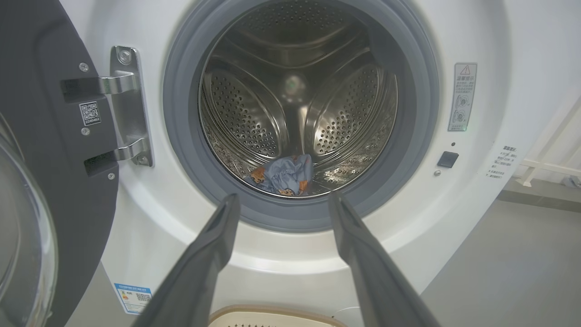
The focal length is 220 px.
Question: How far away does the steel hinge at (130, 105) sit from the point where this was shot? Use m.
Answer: 0.248 m

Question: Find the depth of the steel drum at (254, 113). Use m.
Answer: 0.612 m

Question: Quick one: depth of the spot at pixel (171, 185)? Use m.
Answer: 0.309 m

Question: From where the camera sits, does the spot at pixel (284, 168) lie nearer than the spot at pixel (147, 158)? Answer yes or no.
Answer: No

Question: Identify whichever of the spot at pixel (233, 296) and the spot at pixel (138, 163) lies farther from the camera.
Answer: The spot at pixel (233, 296)

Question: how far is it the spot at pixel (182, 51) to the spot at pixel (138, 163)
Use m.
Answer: 0.158 m

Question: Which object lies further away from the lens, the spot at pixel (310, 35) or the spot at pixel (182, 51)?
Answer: The spot at pixel (310, 35)

